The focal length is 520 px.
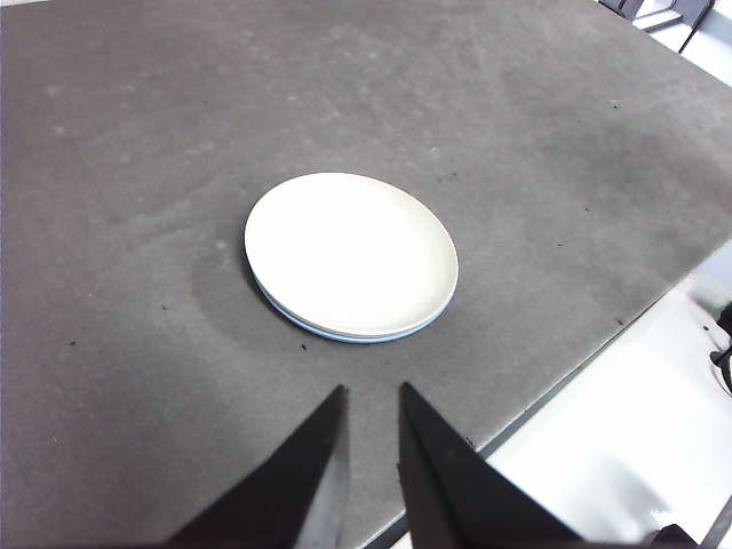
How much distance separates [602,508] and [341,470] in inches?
15.23

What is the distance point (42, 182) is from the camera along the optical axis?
50.7 cm

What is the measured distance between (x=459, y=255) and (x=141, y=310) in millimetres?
309

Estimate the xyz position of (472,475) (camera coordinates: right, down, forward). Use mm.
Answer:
(15, 31, 81)

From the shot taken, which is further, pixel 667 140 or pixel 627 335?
pixel 667 140

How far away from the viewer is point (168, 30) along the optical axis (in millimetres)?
702

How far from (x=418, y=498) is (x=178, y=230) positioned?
0.458 m

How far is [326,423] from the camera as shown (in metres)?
0.100

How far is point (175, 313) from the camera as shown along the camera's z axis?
44.5 centimetres

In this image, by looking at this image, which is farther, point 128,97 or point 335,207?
point 128,97

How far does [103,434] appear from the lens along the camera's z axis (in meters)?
0.376

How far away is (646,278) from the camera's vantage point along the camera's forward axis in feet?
1.885

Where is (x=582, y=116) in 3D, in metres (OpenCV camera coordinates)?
(0.300, -0.230, 0.754)

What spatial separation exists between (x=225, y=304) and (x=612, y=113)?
634 mm

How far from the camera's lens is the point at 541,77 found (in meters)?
0.803

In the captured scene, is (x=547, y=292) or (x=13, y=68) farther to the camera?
(x=13, y=68)

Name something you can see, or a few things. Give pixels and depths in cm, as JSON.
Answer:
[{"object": "dark speckled counter", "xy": [137, 172], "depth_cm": 53.6}, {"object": "white plate", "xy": [349, 254], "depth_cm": 50.8}, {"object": "thin blue crescent", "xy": [301, 324], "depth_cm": 45.4}]

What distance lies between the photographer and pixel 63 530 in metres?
0.336
